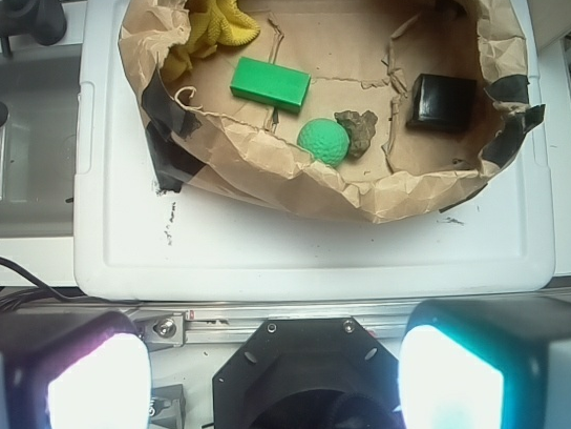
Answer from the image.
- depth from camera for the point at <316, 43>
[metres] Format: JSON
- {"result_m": 0.303}
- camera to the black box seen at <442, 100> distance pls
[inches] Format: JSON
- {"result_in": 10.9}
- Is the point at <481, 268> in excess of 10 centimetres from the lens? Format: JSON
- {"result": true}
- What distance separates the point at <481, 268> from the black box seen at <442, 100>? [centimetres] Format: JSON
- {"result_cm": 14.3}
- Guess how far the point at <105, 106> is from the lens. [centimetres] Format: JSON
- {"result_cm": 29.4}
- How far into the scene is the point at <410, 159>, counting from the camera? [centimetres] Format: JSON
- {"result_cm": 29.8}
